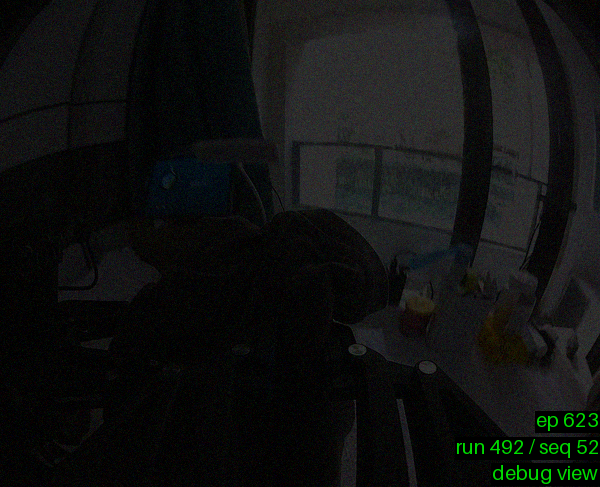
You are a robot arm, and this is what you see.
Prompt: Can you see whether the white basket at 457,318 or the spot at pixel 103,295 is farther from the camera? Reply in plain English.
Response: In this photo, of the white basket at 457,318 and the spot at pixel 103,295, the more distant one is the spot at pixel 103,295.

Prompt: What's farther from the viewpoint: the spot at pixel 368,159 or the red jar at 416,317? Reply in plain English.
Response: Comparing the spot at pixel 368,159 with the red jar at 416,317, the object at greater depth is the spot at pixel 368,159.

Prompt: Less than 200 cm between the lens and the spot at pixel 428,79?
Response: yes

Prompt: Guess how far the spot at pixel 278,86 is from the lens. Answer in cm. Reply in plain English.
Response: In this image, the depth of the spot at pixel 278,86 is roughly 161.2 cm.

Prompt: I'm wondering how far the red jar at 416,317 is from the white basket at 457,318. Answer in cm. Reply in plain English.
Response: A string stretched from the white basket at 457,318 to the red jar at 416,317 would measure 7.5 cm.

